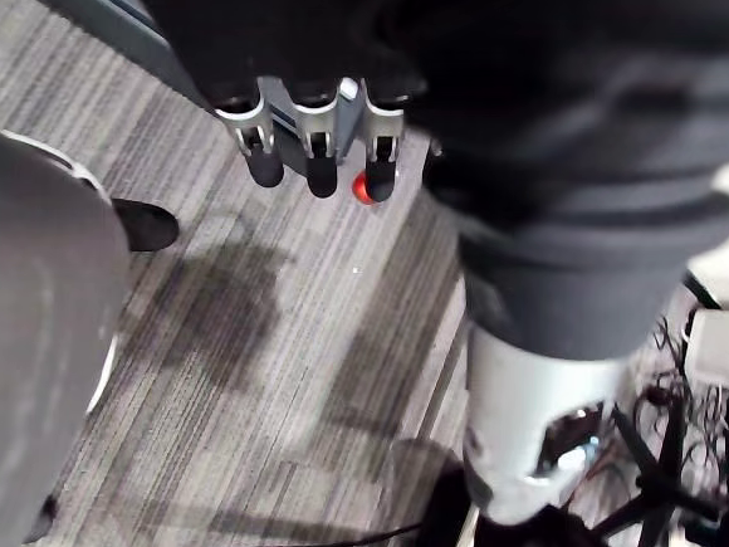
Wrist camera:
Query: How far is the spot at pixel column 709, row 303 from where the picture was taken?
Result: 111.9 cm
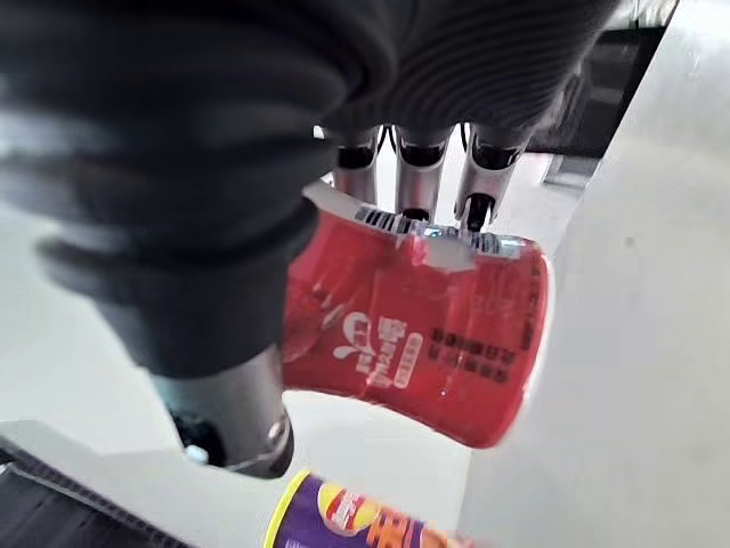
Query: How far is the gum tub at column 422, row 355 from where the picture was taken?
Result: 9.5 cm
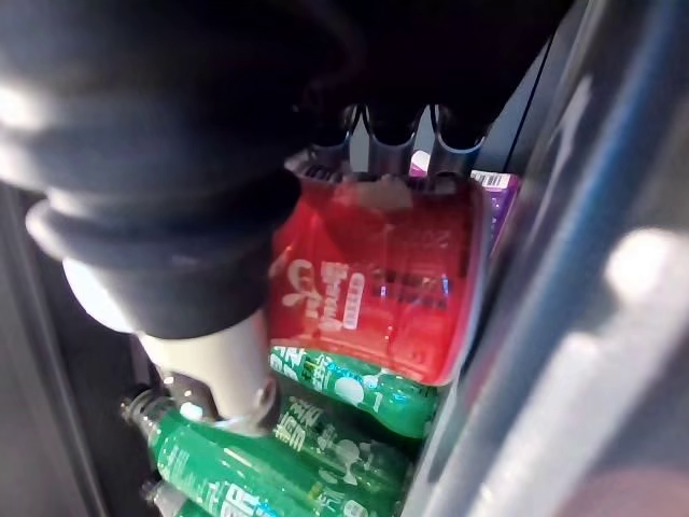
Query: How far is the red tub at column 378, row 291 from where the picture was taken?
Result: 9.1 cm
